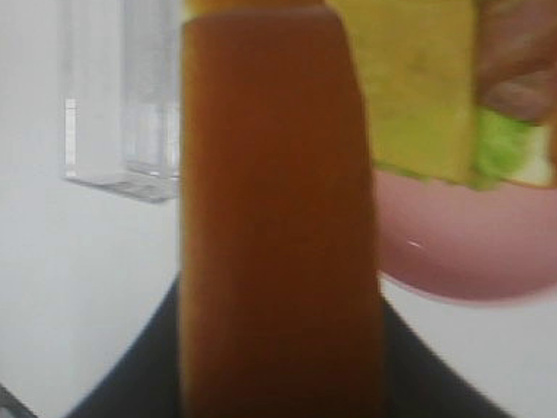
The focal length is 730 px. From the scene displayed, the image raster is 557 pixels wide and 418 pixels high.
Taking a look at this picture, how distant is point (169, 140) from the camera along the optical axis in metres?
0.53

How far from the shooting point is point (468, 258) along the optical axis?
1.089 feet

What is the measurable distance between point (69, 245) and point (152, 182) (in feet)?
0.55

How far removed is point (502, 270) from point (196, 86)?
268mm

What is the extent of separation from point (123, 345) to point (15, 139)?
0.870ft

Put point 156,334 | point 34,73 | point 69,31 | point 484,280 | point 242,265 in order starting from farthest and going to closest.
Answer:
point 34,73
point 69,31
point 484,280
point 156,334
point 242,265

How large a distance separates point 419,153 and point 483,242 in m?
0.05

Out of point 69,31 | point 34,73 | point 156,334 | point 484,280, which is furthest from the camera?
point 34,73

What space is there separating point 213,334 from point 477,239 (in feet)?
0.90

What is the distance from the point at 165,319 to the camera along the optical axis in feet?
0.32

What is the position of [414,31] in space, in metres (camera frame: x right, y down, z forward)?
(0.059, -0.077, 0.313)

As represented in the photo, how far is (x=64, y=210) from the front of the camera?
67.2 cm

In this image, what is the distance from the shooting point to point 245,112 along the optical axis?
0.07 meters

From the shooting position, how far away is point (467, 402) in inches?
3.16

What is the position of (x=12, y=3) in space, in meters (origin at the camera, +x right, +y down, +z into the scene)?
(-0.266, -0.205, 0.707)

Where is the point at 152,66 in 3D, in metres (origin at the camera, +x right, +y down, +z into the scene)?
(-0.094, -0.106, 0.533)

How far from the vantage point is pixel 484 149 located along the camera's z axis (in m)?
0.30

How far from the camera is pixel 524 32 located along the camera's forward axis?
28.1cm

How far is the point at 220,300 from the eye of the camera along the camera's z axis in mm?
73

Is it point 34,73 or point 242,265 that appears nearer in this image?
point 242,265

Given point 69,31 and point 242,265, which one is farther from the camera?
point 69,31

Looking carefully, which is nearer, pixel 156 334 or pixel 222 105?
pixel 222 105
